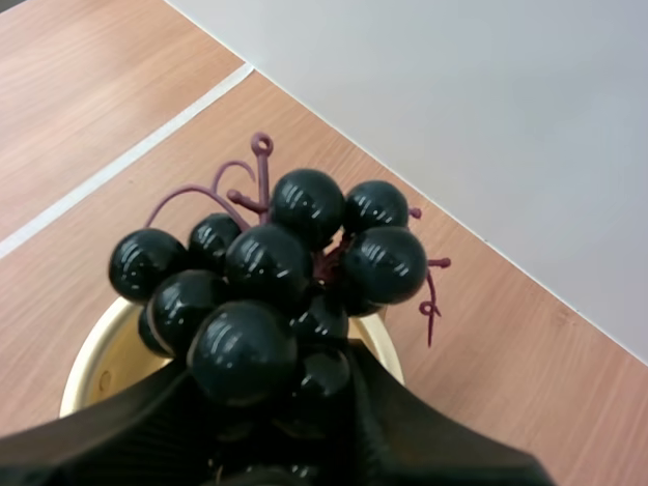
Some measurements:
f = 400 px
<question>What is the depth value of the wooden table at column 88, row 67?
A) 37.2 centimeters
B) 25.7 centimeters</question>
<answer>A</answer>
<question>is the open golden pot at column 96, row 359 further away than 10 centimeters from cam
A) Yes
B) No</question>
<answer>A</answer>
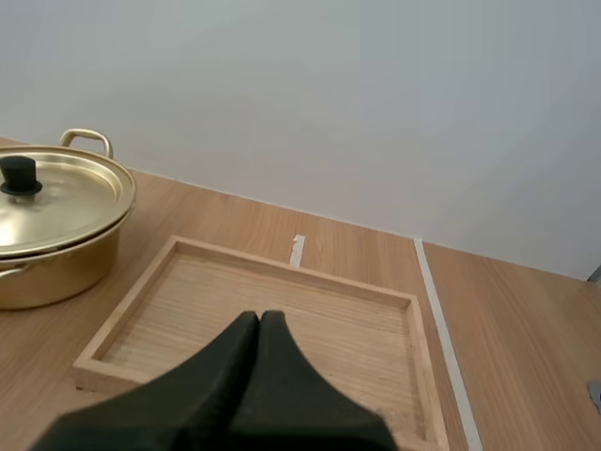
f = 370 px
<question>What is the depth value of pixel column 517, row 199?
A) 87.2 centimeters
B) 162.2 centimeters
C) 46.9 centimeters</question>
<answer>C</answer>
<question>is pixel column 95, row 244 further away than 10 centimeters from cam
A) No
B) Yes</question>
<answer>B</answer>
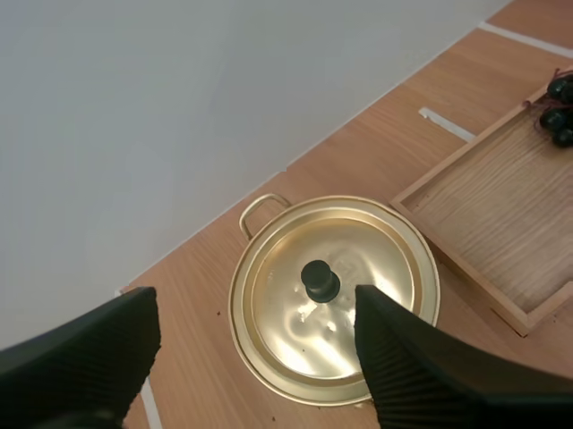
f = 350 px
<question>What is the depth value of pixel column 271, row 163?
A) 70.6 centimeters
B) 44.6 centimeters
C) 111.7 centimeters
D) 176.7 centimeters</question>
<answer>B</answer>
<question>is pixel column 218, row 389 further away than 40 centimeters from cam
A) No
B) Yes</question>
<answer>A</answer>
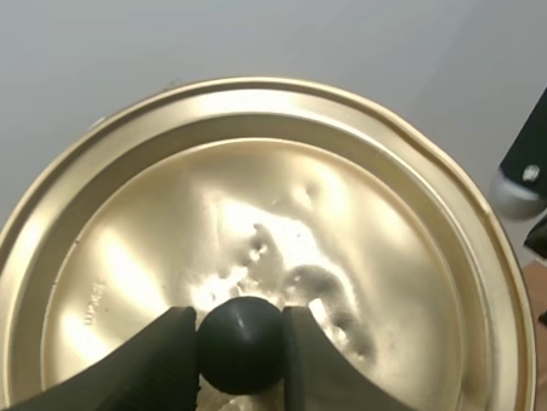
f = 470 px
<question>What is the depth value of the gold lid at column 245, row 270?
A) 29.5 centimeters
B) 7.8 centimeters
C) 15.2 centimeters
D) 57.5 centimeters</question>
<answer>C</answer>
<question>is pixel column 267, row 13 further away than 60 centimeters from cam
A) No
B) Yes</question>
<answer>A</answer>
